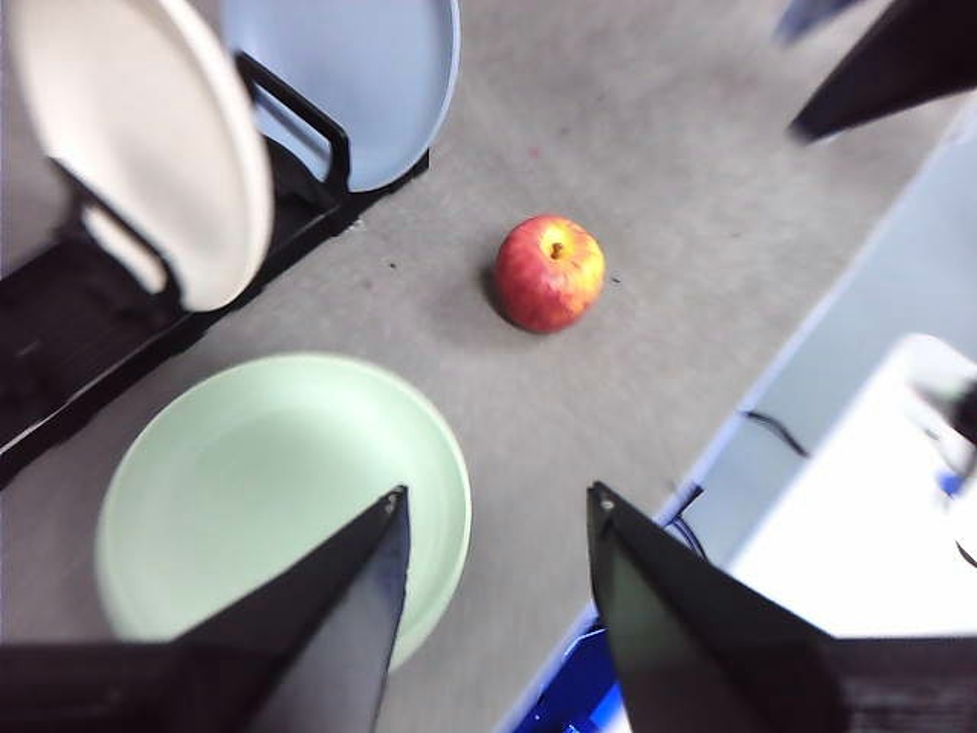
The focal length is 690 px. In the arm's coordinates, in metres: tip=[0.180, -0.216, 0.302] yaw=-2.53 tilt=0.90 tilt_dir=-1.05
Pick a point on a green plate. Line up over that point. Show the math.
Green plate: pixel (283, 446)
Going straight down, the gripper lands at: (445, 685)
Gap right in the picture ≈ -0.103 m
Gap up in the picture ≈ 0.132 m
Picture right, in the arm's axes = (cos(yaw), sin(yaw)) = (cos(-2.53), sin(-2.53)) = (-0.819, -0.574)
Picture up, in the arm's axes = (-sin(yaw), cos(yaw)) = (0.574, -0.819)
Move = gap right * picture right + gap up * picture up = -0.103 * (-0.819, -0.574) + 0.132 * (0.574, -0.819) = (0.160, -0.049) m
New position = tip + move = (0.180, -0.216) + (0.160, -0.049) = (0.340, -0.265) m
Length of the move = sqrt(0.160^2 + (-0.049)^2) = 0.167 m
Lined up before moving (within 0.02 m)? 0.167 >= 0.02, so no
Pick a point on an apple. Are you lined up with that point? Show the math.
Apple: pixel (547, 263)
Going straight down, the gripper lands at: (445, 685)
Gap right in the picture ≈ 0.055 m
Gap up in the picture ≈ 0.236 m
Picture right, in the arm's axes = (cos(yaw), sin(yaw)) = (cos(-2.53), sin(-2.53)) = (-0.819, -0.574)
Picture up, in the arm's axes = (-sin(yaw), cos(yaw)) = (0.574, -0.819)
Move = gap right * picture right + gap up * picture up = 0.055 * (-0.819, -0.574) + 0.236 * (0.574, -0.819) = (0.090, -0.225) m
New position = tip + move = (0.180, -0.216) + (0.090, -0.225) = (0.270, -0.441) m
Length of the move = sqrt(0.090^2 + (-0.225)^2) = 0.242 m
Lined up (within 0.02 m)? 0.242 >= 0.02, so no
